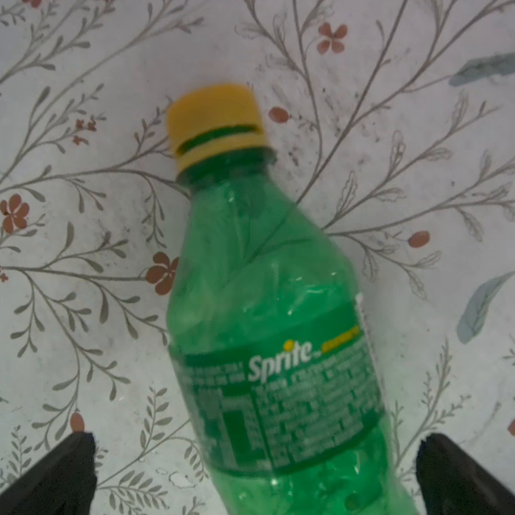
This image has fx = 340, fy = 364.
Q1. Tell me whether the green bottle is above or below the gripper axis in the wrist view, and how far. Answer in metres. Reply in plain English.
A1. 0.026m up relative to the gripper axis.

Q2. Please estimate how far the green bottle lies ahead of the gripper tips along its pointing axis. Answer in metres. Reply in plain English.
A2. That'd be 0.012m.

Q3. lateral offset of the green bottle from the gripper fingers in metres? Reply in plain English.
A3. That's 0.003m right.

